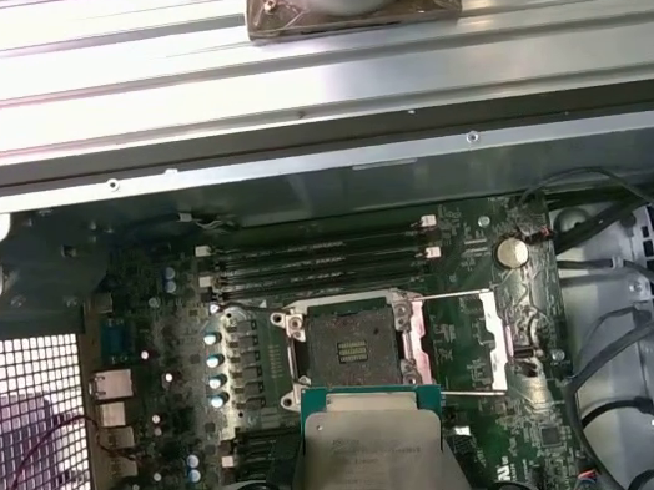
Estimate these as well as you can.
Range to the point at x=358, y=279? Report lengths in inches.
13.0 in.

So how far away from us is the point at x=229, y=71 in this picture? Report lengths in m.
0.378 m.

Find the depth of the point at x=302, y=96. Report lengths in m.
0.371 m.

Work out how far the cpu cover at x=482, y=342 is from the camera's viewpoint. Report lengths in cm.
32.2 cm.

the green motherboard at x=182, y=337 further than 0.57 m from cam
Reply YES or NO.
NO.

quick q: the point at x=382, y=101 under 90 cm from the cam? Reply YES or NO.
YES.

